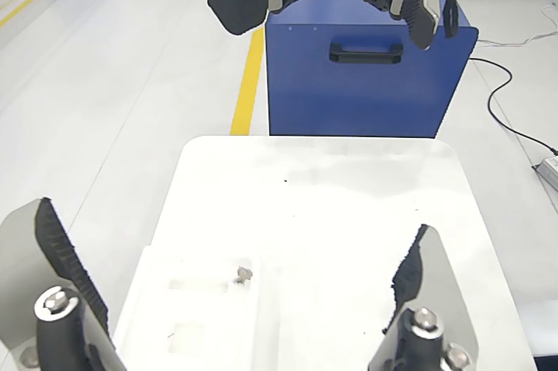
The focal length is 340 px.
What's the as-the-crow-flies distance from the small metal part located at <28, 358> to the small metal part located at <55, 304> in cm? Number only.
1.4
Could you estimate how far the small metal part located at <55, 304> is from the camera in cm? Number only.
7.8
